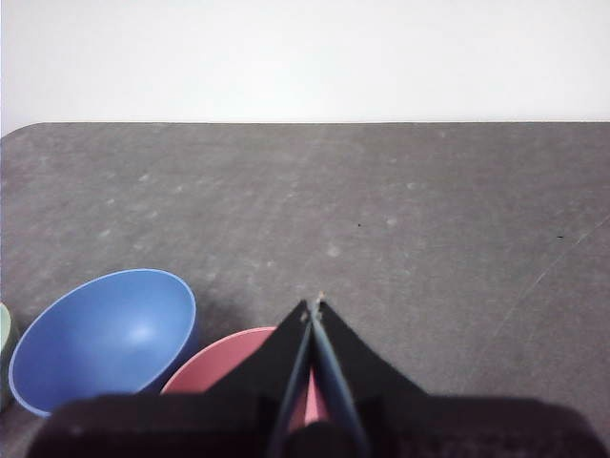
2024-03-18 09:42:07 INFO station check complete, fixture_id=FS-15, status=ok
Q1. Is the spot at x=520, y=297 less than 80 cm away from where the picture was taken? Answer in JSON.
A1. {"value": true}

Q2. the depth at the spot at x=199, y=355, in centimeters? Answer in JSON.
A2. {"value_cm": 32.9}

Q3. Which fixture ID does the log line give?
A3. The log line gives the fixture ID FS-15.

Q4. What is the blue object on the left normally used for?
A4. It is a bowl, normally used for holding or serving food.

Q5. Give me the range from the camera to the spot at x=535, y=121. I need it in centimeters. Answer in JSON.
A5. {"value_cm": 70.6}

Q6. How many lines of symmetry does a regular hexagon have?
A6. A regular hexagon has six lines of symmetry.

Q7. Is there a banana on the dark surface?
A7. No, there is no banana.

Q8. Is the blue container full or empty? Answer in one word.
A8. Empty

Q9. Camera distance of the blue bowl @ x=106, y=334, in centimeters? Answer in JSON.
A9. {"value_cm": 42.0}

